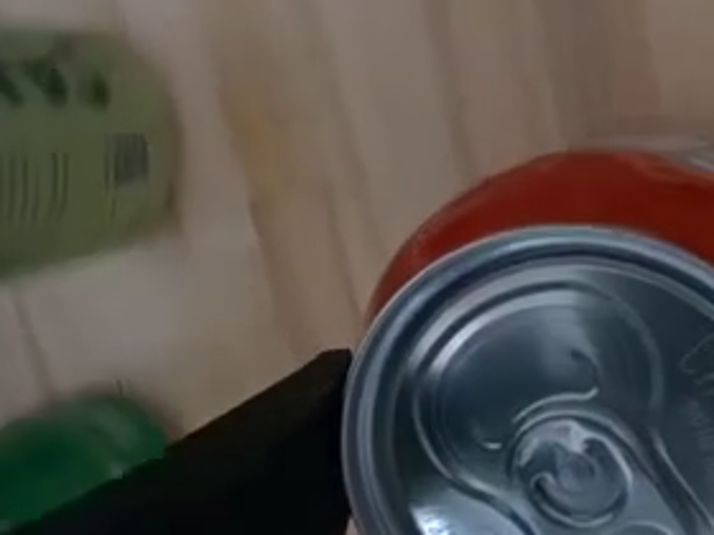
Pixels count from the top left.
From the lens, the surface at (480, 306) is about 86 mm away.
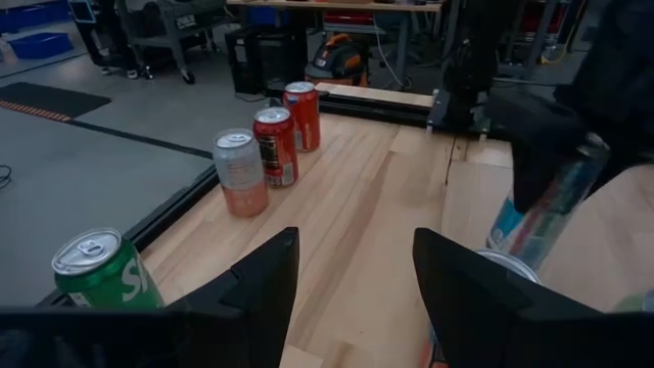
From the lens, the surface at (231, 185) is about 472 mm away.
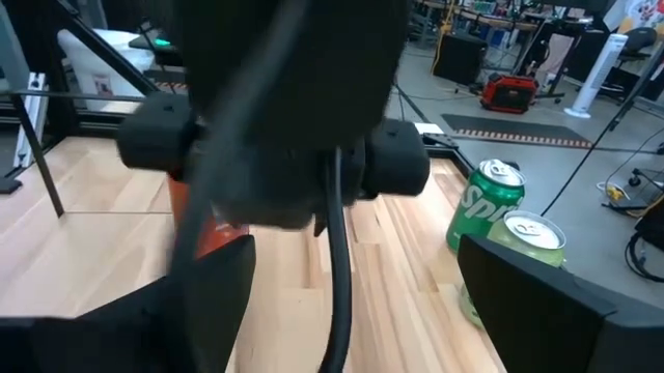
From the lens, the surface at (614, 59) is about 3449 mm away.
